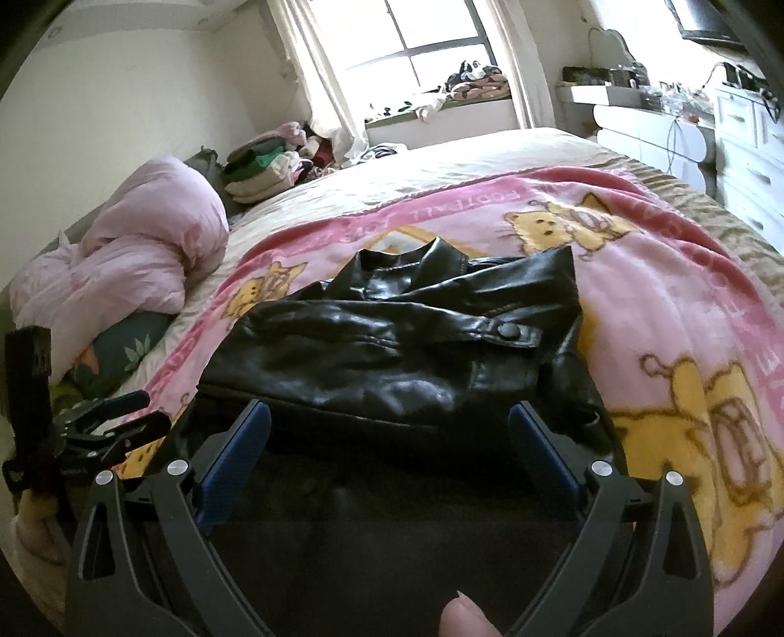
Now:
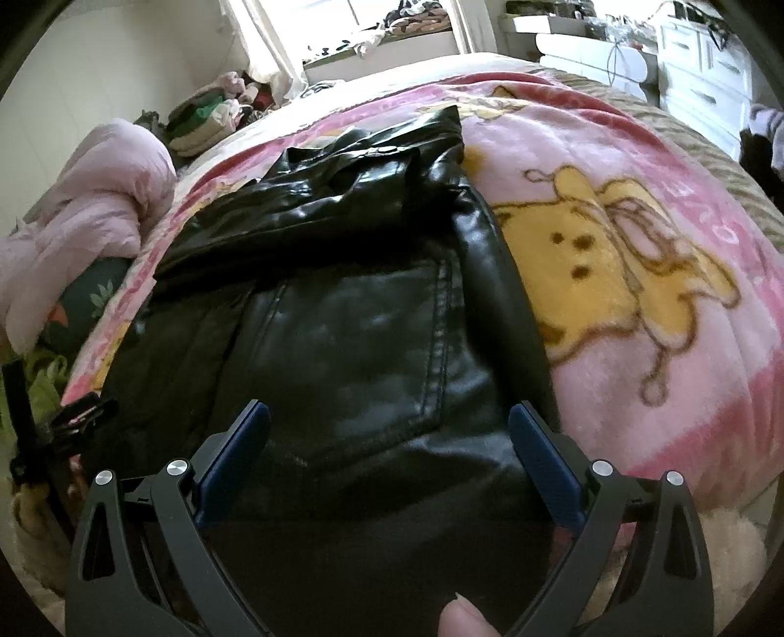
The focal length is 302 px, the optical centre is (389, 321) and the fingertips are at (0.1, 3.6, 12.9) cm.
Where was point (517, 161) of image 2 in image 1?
[631, 337]
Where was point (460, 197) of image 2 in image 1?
[588, 426]
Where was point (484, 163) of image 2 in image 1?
[597, 335]
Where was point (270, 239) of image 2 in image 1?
[354, 427]
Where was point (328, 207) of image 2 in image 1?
[432, 410]
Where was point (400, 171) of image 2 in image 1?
[530, 383]
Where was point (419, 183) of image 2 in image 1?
[545, 396]
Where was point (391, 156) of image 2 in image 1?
[516, 350]
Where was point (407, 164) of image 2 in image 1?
[537, 371]
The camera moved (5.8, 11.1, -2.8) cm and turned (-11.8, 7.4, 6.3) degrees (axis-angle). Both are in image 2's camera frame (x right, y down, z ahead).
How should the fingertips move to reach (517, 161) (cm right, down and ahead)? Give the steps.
In image 1: (631, 337)
Lens distortion: too large to triangulate
Estimated depth: about 25.6 cm
Right of the camera: about 13.0 cm
Down from the camera: about -16.3 cm
Offset = (right, down, depth) - fingertips = (13.0, -16.3, 25.6) - (0.1, 3.6, 12.9) = (12.9, -19.9, 12.7) cm
Between the fingers? no
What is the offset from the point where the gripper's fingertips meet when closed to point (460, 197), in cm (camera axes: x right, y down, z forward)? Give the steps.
In image 1: (588, 426)
Lens distortion: too large to triangulate
Estimated depth: about 20.4 cm
Right of the camera: about 5.2 cm
Down from the camera: about -9.1 cm
Offset = (right, down, depth) - fingertips = (5.2, -9.1, 20.4) - (0.1, 3.6, 12.9) = (5.1, -12.7, 7.5) cm
Between the fingers? no
